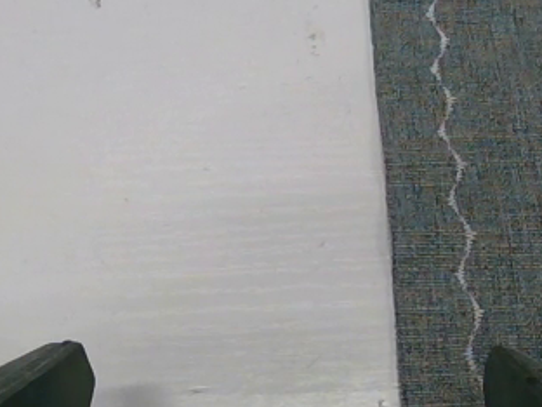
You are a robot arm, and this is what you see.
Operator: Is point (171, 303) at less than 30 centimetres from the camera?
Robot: Yes.
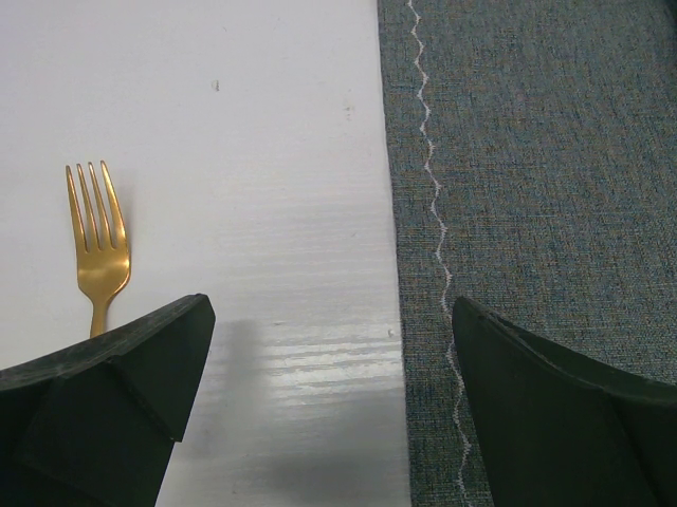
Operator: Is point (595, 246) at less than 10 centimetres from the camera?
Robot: No.
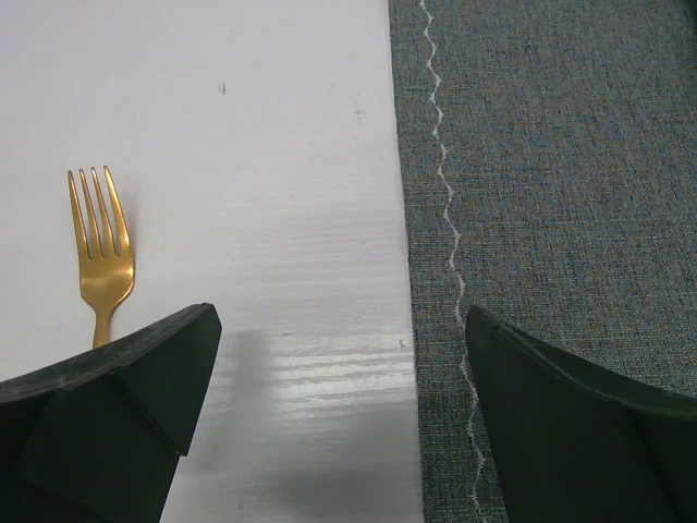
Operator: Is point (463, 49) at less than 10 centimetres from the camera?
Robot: No.
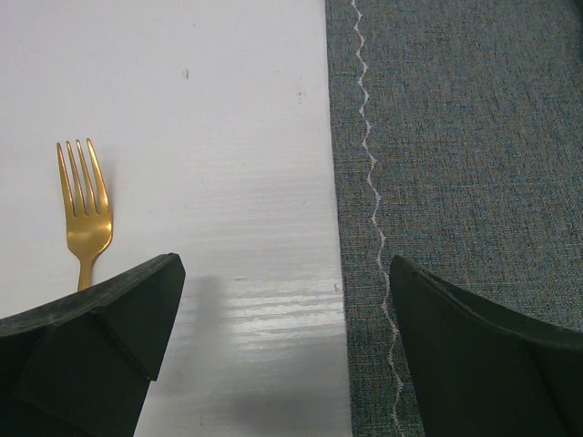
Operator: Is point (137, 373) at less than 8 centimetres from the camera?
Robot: No.
